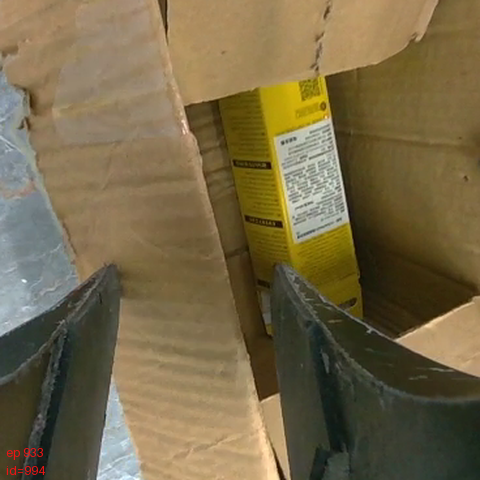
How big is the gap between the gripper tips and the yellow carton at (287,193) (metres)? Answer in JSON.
{"result_m": 0.104}

